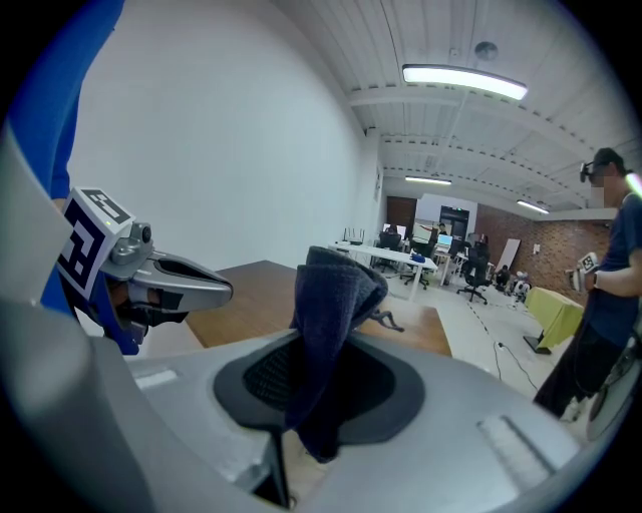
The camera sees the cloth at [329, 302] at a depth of 7.7 cm.
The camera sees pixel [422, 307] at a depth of 56.7 cm.
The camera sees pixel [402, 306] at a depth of 56.7 cm.
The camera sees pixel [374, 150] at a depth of 214.8 cm.
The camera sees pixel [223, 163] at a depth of 59.7 cm.
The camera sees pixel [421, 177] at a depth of 300.2 cm.
